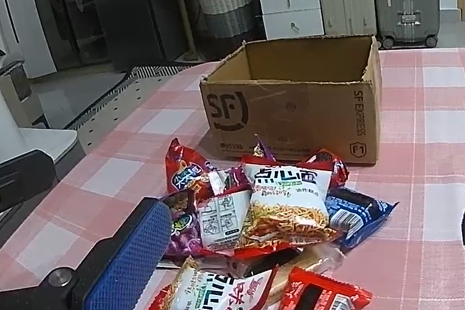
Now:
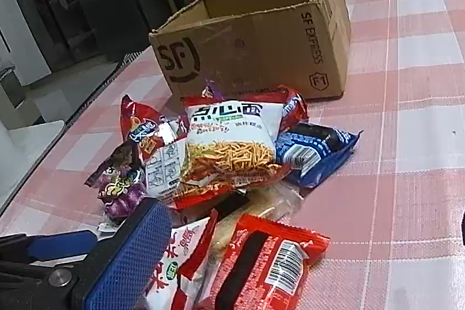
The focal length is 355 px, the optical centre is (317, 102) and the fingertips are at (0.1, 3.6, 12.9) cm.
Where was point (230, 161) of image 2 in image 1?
[292, 223]
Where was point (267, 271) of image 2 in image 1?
out of view
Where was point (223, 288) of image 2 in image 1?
out of view
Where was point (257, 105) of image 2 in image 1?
[313, 173]
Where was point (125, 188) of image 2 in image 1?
[177, 231]
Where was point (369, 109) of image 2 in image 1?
[399, 180]
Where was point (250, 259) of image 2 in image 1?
[307, 308]
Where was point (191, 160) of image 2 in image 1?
[255, 218]
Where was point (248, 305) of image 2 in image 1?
out of view
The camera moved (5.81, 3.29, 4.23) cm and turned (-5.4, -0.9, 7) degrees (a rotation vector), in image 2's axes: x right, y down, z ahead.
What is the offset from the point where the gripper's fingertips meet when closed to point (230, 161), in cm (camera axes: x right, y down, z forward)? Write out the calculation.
Same point in image 1: (292, 223)
Lens distortion: small
Without the rotation = (292, 223) rotated by (5.4, 0.9, -7) degrees = (311, 188)
Disparity in x = 311 - 230 = 81 px
Pixels from centre = 311 - 317 = -6 px
Depth = (focal length * move right - pixels from centre * move ahead) / disparity = (355 * 5.81 - (-6) * 4.23) / 81 = (2062.55 - (-25.38)) / 81 = 2087.93 / 81 = 25.8 cm
Right of the camera ~ -6.5 cm
Down from the camera ~ 4.4 cm
Offset = (right, down, depth) - fingertips = (-6.5, 4.4, 25.8) - (0.1, 3.6, 12.9) = (-6.6, 0.8, 12.9) cm
Between the fingers? no
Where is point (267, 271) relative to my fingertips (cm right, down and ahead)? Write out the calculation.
Same point in image 1: out of view, so can't triangulate
Estimated depth ~ 20.3 cm
Right of the camera ~ -3.1 cm
Down from the camera ~ 10.6 cm
Offset = (right, down, depth) - fingertips = (-3.1, 10.6, 20.3) - (0.1, 3.6, 12.9) = (-3.2, 7.0, 7.4) cm
Between the fingers? no
